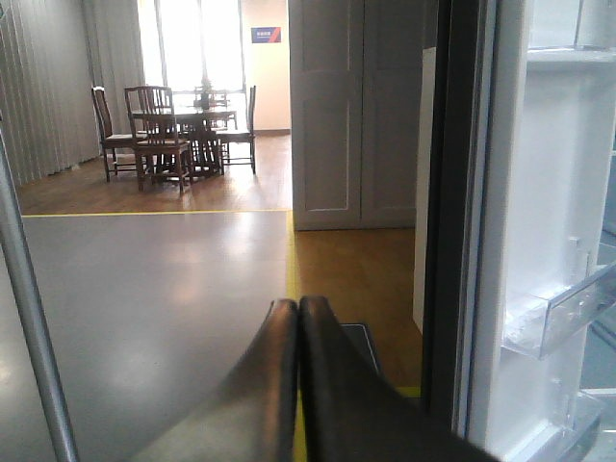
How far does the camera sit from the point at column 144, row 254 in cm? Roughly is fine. About 303 centimeters.
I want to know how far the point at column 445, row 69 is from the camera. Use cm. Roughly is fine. About 59 centimeters.
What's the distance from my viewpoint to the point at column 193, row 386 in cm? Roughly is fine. About 170 centimeters.
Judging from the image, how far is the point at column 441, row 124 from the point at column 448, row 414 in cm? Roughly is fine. About 40 centimeters.
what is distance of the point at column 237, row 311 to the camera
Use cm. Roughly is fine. About 223 centimeters.
